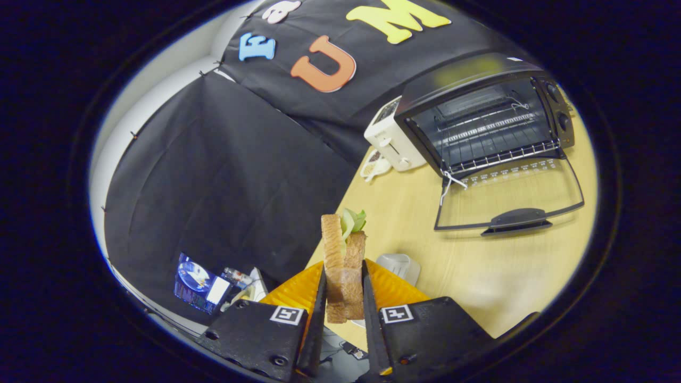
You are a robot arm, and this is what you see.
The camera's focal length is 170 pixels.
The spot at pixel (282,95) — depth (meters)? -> The depth is 0.739m.
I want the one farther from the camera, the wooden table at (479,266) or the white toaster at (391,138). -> the white toaster
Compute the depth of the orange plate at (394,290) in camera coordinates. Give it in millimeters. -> I'd say 90mm.
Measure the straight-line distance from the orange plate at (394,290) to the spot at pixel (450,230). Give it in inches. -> My estimate is 6.7in.
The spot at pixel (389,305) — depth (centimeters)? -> Maybe 7.5cm.
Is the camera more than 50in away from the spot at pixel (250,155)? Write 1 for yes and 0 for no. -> 0
